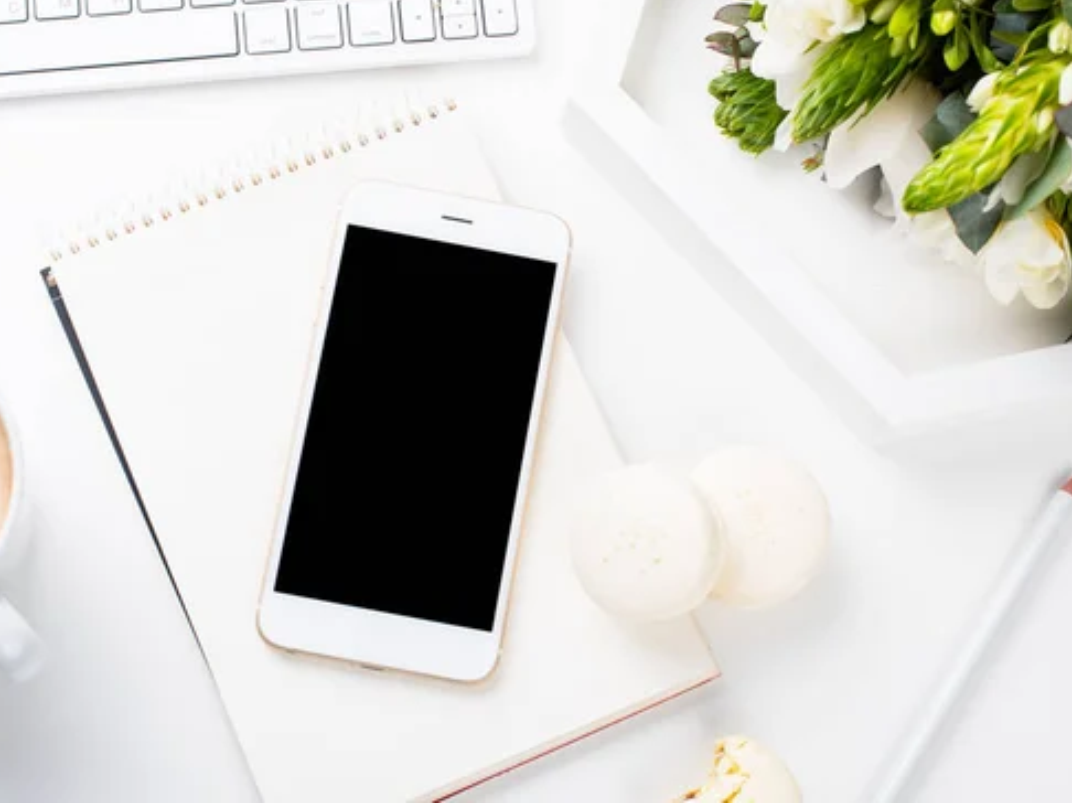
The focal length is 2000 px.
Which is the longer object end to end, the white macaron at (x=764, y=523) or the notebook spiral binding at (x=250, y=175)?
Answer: the notebook spiral binding
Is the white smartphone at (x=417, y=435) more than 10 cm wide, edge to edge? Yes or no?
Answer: no
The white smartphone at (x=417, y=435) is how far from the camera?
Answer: approx. 69.3 cm
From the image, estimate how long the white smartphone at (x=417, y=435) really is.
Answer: approx. 16.3 cm
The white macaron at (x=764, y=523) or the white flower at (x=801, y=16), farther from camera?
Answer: the white macaron
